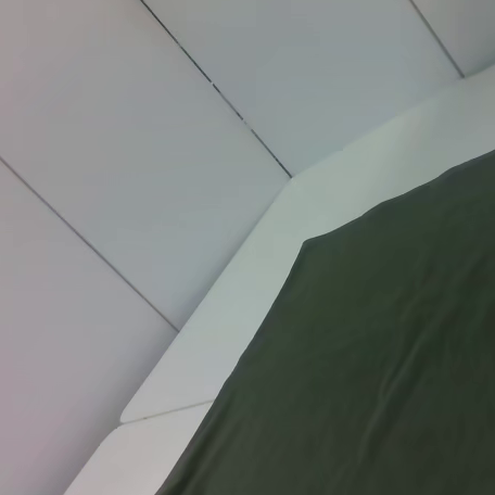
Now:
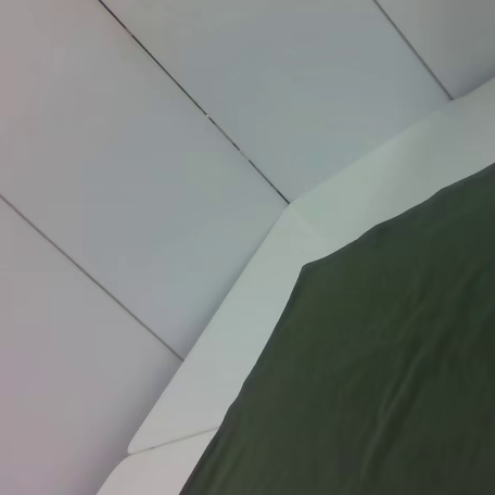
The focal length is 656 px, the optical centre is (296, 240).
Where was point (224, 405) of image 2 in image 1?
[219, 378]
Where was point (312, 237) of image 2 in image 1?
[314, 212]
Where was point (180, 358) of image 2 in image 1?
[176, 329]
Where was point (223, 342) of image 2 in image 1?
[220, 315]
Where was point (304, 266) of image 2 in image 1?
[306, 241]
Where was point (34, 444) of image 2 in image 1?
[26, 409]
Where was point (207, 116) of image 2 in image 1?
[212, 85]
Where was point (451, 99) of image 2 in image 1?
[462, 77]
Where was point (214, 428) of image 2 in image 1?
[209, 400]
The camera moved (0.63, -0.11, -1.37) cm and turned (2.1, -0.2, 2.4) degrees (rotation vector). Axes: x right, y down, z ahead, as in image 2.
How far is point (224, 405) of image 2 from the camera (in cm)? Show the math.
Same point in image 1: (219, 378)
Lens distortion: small
Without the rotation = (219, 378) rotated by (-2.1, 0.2, -2.4) degrees = (227, 406)
Shift in x = 227 - 224 = 3 px, too small to triangulate
Estimated depth ≈ 76.4 cm
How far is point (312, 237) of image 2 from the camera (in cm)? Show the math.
Same point in image 1: (314, 212)
Lens distortion: small
Without the rotation = (314, 212) rotated by (-2.1, 0.2, -2.4) degrees = (316, 235)
Shift in x = 316 - 312 = 4 px, too small to triangulate
Estimated depth ≈ 102.1 cm
